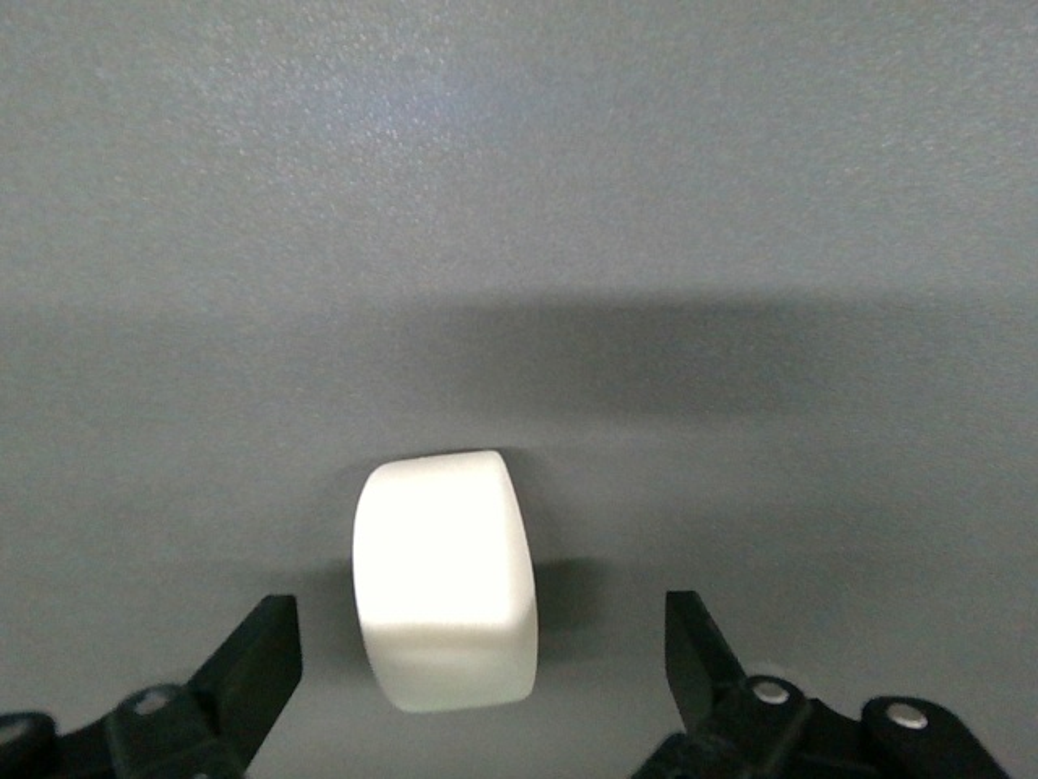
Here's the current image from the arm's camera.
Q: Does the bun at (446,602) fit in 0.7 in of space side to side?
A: No.
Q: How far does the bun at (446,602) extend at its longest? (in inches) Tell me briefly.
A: 2 in.
